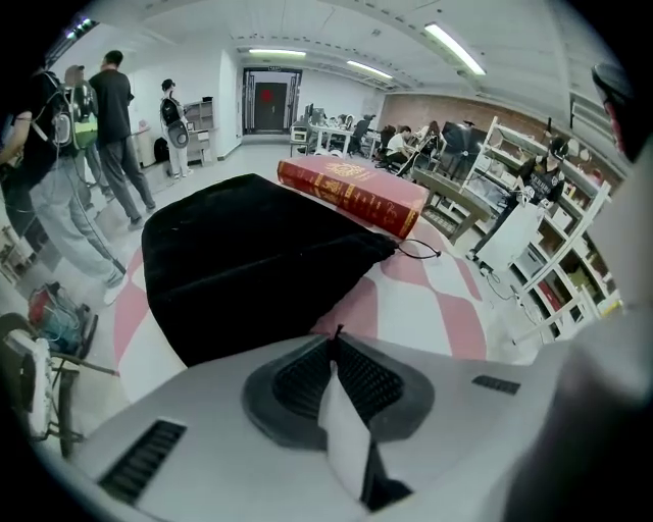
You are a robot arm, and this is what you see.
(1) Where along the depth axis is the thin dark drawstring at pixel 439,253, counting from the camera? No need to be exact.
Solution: 8 inches
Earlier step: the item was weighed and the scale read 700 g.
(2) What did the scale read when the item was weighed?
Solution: The scale read 700 g.
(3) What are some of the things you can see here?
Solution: There is a black drawstring bag, a thick red book, a checkered tablecloth, white shelves and several people.
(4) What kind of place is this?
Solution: It is a large, bright indoor workspace with white walls and ceiling lights.
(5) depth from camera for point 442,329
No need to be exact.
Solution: 5 inches
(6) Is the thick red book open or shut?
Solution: It is shut.
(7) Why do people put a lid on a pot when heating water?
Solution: A lid keeps the heat in, so the water boils sooner.
